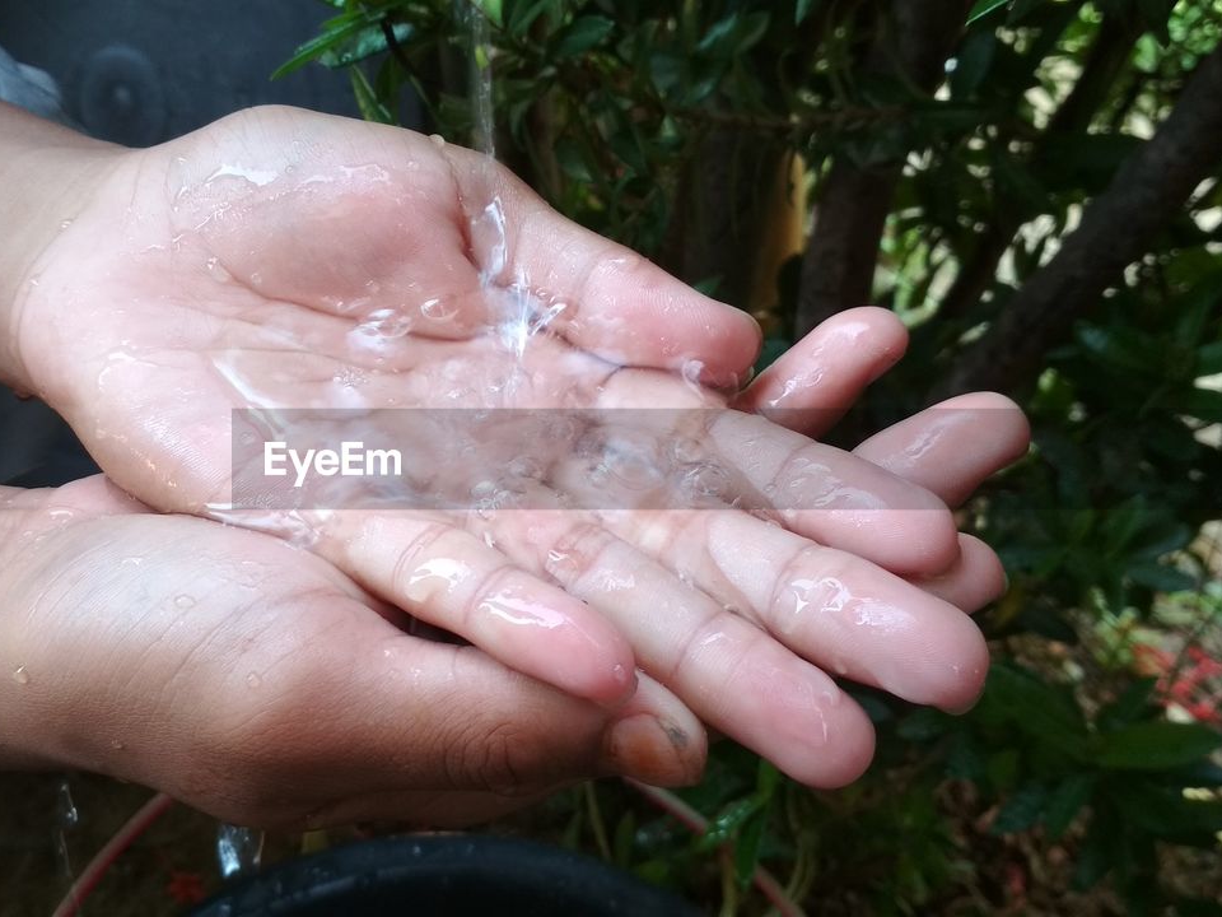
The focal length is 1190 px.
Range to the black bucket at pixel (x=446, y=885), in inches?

Maybe 11.7 inches.

